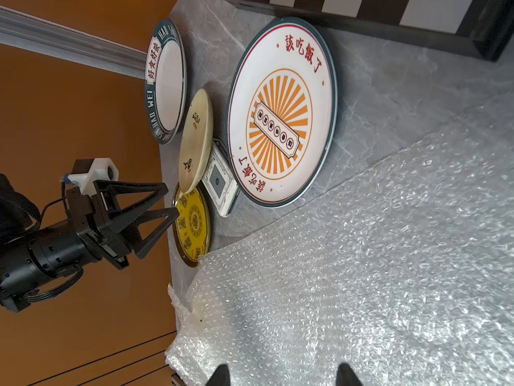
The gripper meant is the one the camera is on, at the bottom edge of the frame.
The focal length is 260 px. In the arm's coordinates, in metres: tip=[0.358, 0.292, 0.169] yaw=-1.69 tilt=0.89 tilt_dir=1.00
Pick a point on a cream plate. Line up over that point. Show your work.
Cream plate: pixel (198, 125)
Spot straight below the gripper: (439, 284)
Error right in the image ≈ -0.345 m
Error up in the image ≈ 0.162 m
Image right, in the arm's axes = (cos(yaw), sin(yaw)) = (cos(-1.69), sin(-1.69)) = (-0.119, -0.993)
Image up, in the arm's axes = (-sin(yaw), cos(yaw)) = (0.993, -0.119)
Move = error right × image right + error up × image up = -0.345 × (-0.119, -0.993) + 0.162 × (0.993, -0.119) = (0.202, 0.323) m
Target = tip + move = (0.358, 0.292) + (0.202, 0.323) = (0.560, 0.615) m
Distance to move = √(0.202² + 0.323²) = 0.381 m
Lined up before moving (within 0.02 m)? 0.381 ≥ 0.02, so no
